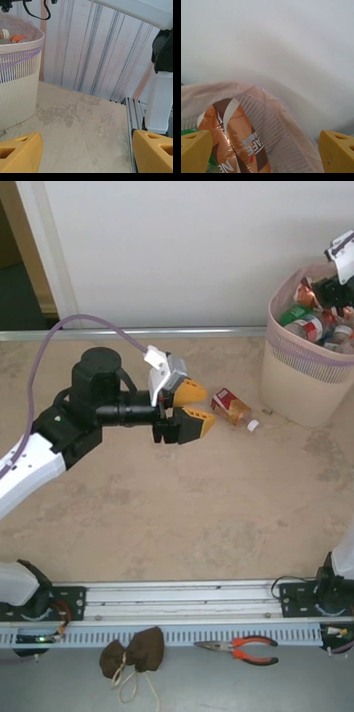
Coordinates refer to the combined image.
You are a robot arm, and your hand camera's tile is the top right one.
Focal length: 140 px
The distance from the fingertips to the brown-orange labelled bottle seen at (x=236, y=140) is 3.0 inches.
